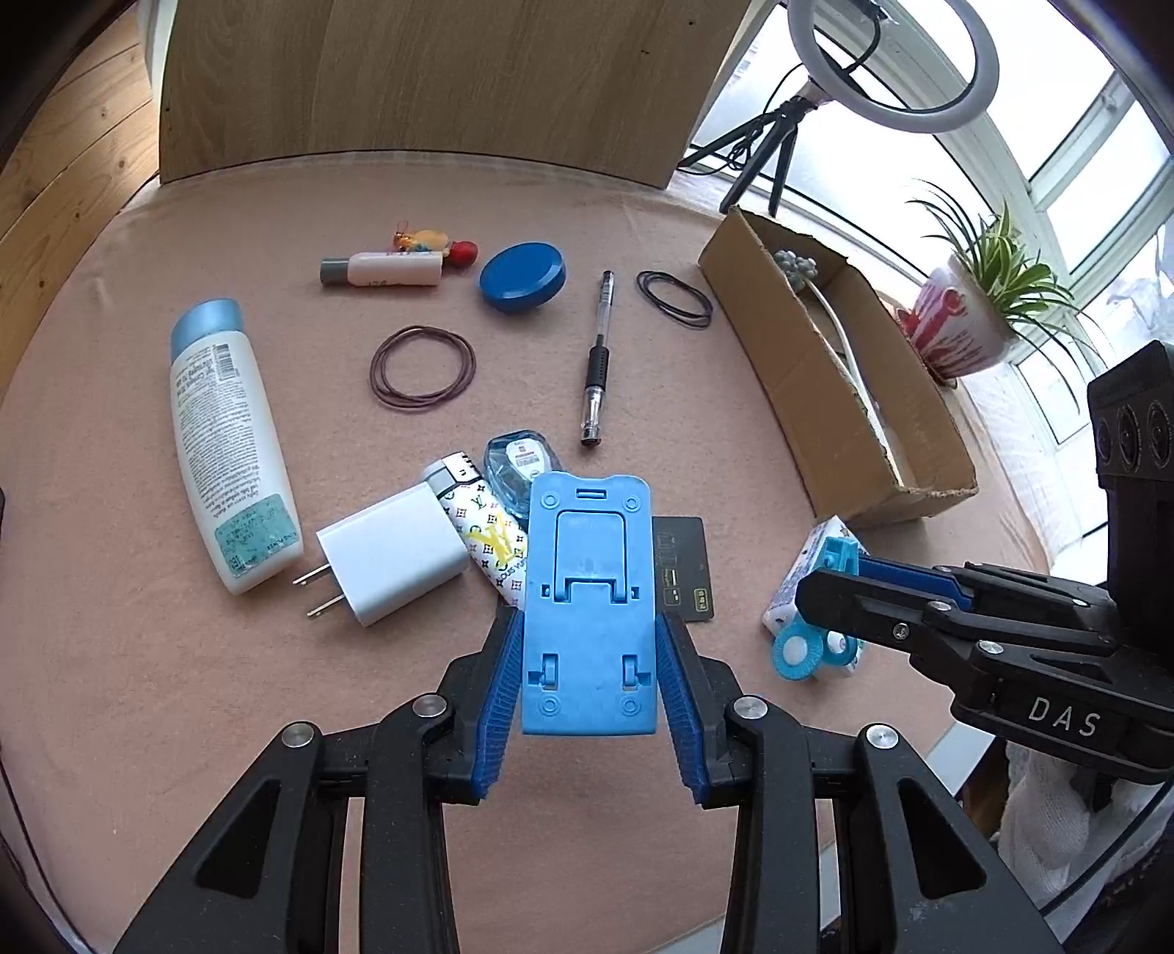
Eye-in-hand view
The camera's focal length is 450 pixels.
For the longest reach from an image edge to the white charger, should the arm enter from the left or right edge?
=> Right.
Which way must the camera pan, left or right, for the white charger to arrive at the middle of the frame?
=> Left.
